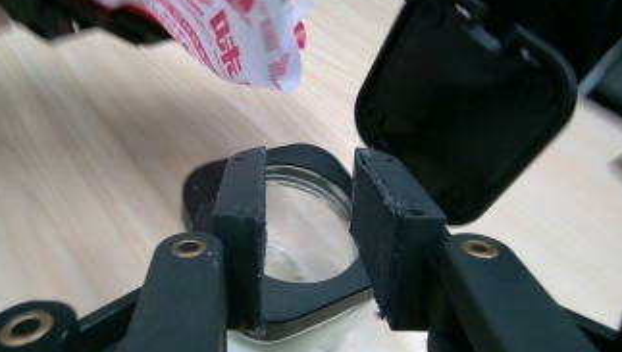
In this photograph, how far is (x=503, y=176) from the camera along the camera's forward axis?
143mm

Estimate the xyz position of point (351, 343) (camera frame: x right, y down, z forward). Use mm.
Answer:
(20, 87, 224)

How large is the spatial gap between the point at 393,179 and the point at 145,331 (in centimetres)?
5.9

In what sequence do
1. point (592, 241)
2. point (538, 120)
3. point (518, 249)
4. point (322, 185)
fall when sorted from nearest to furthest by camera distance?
point (538, 120), point (322, 185), point (518, 249), point (592, 241)

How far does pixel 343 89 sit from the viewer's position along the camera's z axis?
15.37 inches

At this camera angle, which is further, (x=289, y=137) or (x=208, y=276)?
(x=289, y=137)

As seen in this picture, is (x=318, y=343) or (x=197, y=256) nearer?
(x=197, y=256)

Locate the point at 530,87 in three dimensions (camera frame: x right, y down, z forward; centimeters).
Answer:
(6.6, -2.7, 13.1)

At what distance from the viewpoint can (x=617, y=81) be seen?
4.771ft

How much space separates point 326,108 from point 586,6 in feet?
5.508

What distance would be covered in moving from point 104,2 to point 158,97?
5.00 inches

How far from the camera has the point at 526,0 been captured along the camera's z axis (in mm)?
1705

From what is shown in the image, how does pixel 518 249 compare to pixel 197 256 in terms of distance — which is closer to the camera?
pixel 197 256

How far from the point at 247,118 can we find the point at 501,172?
0.718 ft

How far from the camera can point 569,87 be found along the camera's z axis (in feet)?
0.404

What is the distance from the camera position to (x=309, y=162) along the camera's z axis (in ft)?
0.618

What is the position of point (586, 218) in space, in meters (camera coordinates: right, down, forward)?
(0.216, 0.033, 0.350)

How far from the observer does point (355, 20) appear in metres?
0.503

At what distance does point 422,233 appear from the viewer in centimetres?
7.8

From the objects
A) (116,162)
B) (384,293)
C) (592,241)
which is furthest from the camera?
(592,241)

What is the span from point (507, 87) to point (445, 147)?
0.102 feet

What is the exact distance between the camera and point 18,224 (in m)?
0.215

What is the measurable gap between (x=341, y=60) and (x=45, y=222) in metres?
0.307
